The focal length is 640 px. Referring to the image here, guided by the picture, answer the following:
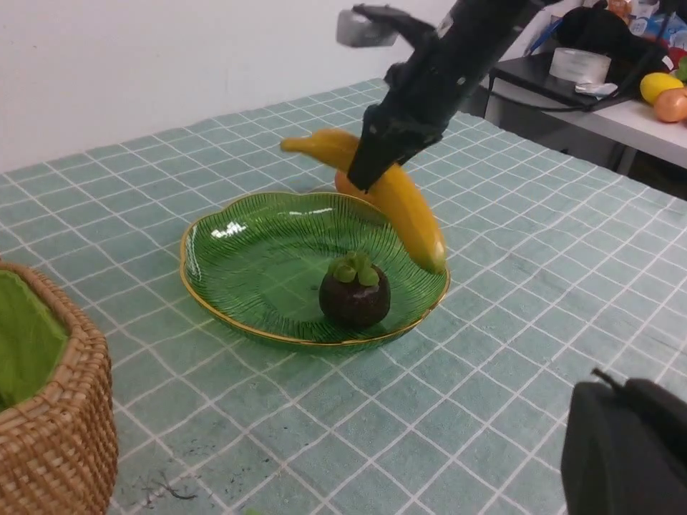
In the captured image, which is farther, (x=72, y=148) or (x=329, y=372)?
(x=72, y=148)

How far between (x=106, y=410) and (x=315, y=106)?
84.4 centimetres

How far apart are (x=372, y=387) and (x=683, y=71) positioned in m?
1.162

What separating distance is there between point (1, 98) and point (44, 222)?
0.148 m

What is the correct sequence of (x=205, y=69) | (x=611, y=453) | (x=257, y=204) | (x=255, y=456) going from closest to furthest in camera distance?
(x=611, y=453) < (x=255, y=456) < (x=257, y=204) < (x=205, y=69)

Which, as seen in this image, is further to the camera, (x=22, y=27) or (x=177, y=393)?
(x=22, y=27)

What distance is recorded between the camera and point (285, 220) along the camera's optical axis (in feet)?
2.333

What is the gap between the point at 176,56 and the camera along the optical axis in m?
0.883

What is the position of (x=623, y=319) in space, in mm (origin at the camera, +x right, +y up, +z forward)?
(307, -68, 700)

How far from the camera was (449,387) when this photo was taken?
22.62 inches

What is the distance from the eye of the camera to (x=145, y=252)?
70.0 centimetres

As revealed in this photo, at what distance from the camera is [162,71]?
2.872 feet

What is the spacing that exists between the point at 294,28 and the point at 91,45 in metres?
0.341

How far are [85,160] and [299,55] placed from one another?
386 mm

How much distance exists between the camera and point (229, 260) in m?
0.674

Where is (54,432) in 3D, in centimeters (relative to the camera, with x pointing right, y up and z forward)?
(-14.2, -8.6, 32.3)

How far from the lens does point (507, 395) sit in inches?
22.62

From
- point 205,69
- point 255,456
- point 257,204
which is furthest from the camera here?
point 205,69

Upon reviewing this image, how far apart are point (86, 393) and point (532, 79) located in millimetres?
1281

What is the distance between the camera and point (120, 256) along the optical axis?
2.261 ft

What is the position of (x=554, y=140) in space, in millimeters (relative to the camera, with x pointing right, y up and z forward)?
(483, 267, 1469)

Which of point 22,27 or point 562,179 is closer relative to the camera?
point 22,27

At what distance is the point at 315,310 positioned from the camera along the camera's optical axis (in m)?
0.640
